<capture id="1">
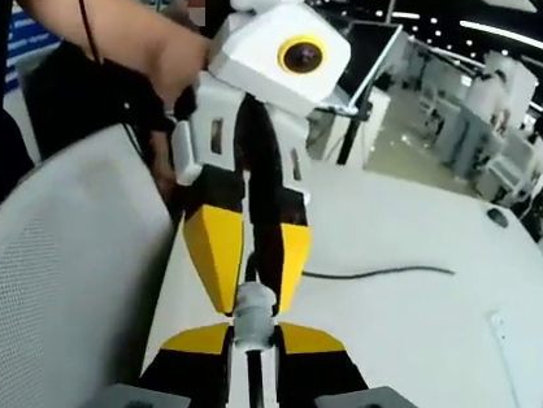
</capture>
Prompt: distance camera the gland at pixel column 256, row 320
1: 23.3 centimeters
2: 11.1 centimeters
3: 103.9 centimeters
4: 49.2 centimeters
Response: 2

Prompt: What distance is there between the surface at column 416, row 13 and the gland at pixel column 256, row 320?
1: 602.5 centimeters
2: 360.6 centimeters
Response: 1

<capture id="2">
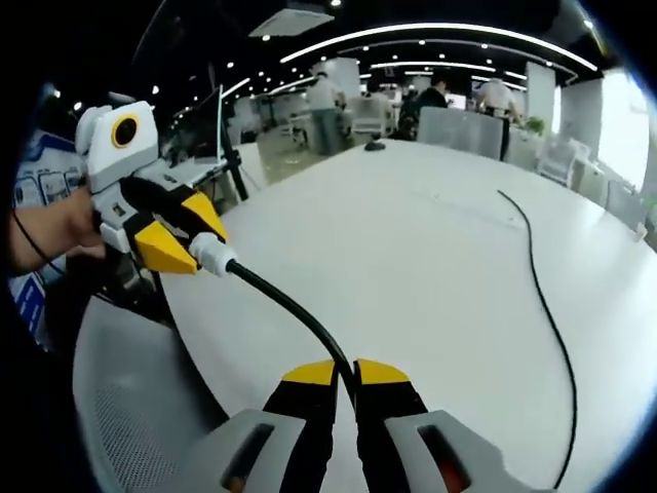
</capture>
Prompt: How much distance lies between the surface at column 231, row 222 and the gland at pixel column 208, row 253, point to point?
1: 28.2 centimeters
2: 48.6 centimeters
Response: 2

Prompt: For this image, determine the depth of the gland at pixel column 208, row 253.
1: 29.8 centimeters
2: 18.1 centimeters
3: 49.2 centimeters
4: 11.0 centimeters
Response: 4

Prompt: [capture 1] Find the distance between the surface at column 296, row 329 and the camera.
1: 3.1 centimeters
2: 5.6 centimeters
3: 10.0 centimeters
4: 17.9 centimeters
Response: 3

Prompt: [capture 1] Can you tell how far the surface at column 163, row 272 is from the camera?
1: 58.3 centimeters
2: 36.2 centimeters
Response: 2

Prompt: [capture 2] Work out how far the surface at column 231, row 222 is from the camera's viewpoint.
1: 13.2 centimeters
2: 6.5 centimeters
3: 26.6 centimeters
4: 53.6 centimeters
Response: 4

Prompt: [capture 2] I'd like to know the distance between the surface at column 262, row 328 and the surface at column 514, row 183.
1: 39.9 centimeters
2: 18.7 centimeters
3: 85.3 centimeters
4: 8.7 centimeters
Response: 3

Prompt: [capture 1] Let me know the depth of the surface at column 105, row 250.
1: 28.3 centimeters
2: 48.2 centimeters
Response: 1

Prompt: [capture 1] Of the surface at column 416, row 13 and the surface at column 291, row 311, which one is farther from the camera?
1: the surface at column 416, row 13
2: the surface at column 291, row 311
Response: 1

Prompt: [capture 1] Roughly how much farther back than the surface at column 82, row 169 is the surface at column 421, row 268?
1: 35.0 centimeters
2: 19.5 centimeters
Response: 2

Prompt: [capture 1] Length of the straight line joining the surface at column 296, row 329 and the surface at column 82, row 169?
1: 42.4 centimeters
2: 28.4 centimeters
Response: 2

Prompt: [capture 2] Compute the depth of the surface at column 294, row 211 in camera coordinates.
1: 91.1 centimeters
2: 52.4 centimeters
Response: 2

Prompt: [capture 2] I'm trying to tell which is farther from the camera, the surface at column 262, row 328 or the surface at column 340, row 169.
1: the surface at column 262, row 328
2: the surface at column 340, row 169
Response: 2

